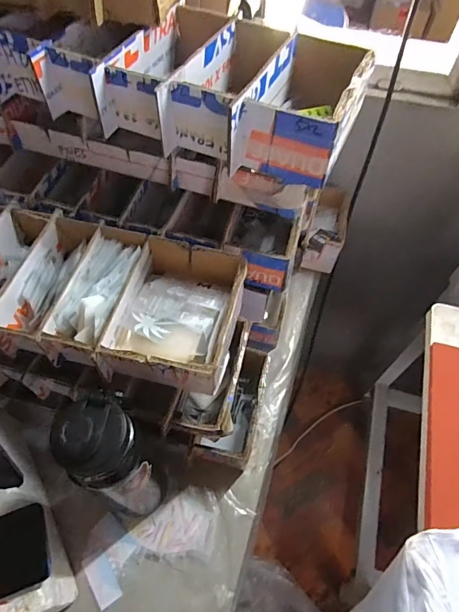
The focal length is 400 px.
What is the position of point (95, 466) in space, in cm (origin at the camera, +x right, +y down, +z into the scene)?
(-11.7, 14.0, 34.9)

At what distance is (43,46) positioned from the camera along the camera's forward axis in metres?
0.423

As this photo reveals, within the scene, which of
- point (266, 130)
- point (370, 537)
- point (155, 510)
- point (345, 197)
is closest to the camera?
point (266, 130)

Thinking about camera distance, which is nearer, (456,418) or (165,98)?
(165,98)

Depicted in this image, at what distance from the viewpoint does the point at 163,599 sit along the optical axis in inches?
19.64

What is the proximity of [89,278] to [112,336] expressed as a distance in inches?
3.14

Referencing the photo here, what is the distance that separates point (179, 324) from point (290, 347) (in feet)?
0.893

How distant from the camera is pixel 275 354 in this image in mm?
675

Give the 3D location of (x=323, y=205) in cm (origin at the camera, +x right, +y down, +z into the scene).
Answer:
(19.1, -20.4, 81.4)

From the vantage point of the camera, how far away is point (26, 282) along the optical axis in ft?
1.554

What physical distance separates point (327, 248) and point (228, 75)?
12.86 inches

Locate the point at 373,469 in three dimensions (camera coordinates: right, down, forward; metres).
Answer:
(0.398, 0.451, 1.107)

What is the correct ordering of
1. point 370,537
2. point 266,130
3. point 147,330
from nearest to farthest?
point 266,130 → point 147,330 → point 370,537

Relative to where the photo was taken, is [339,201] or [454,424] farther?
[339,201]

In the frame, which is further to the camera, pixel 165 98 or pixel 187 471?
pixel 187 471

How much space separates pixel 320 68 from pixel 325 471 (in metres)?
1.197

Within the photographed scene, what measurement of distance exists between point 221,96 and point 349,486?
1.266 metres

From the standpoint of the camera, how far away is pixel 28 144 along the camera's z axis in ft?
1.780

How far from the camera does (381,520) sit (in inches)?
41.65

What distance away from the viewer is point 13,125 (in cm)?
53.1

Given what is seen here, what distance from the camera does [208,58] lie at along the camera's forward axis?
1.452 ft

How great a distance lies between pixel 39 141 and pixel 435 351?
23.83 inches

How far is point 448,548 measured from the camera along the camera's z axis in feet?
1.367
